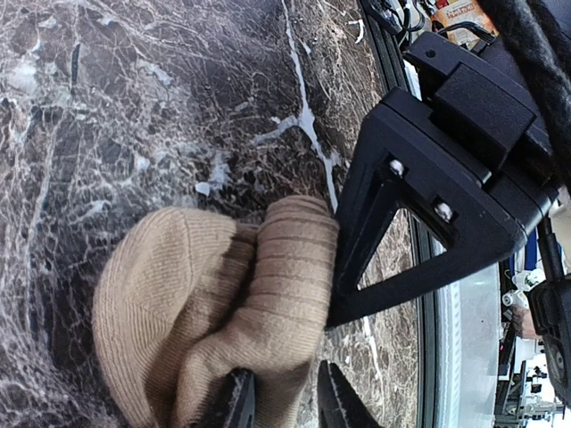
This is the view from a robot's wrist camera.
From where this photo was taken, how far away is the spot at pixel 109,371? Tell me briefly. The camera is separated from the spot at pixel 109,371 by 6.6 cm.
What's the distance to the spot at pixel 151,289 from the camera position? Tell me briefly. Relative to the camera, the spot at pixel 151,289 sits at a depth of 7.5 cm.
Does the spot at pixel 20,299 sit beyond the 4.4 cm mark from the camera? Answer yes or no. Yes.
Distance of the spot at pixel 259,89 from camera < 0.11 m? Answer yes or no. No.
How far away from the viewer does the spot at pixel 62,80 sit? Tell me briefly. The distance from the camera to the spot at pixel 62,80 is 7.6 cm.
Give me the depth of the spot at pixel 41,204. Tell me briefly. From where the picture was taken, the spot at pixel 41,204 is about 6.9 cm away.
